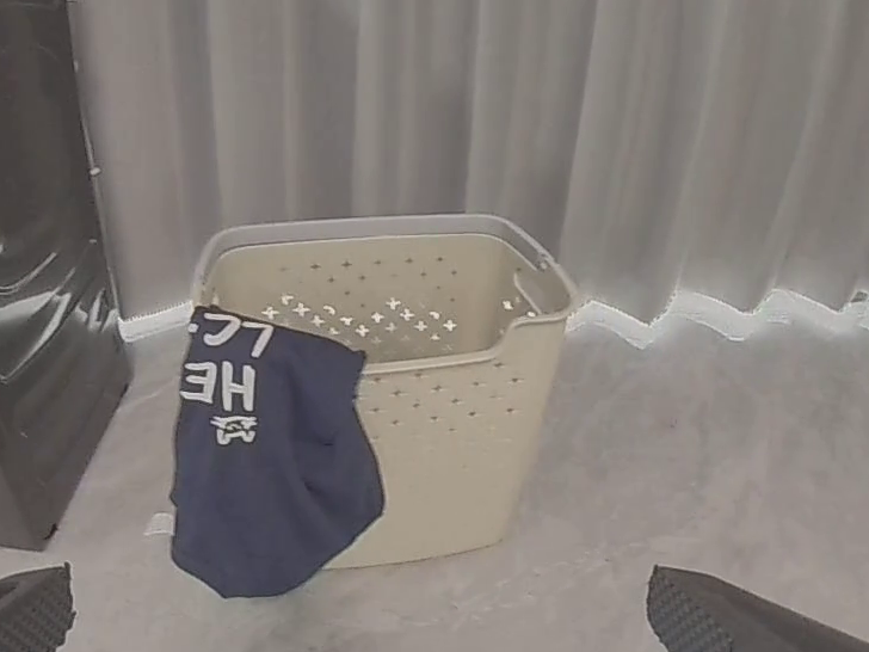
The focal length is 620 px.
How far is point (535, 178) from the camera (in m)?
1.046
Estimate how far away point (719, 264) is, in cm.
113.3
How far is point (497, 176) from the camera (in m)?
1.025
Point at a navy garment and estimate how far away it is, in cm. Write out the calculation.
Position in the image: (275, 457)
Edges: (174, 449), (375, 460)
Size in pixels = √((375 - 174)² + (460 - 449)²) = 201 px
Actual size ≈ 18.4 cm
Depth = focal length × actual size / size in pixels = 620 × 18.4 / 201 = 56.8 cm
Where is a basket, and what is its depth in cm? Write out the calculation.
Position in the image: (450, 305)
Edges: (380, 218), (401, 562)
Size in pixels = √((401 - 380)² + (562 - 218)²) = 345 px
Actual size ≈ 41.9 cm
Depth = focal length × actual size / size in pixels = 620 × 41.9 / 345 = 75.3 cm
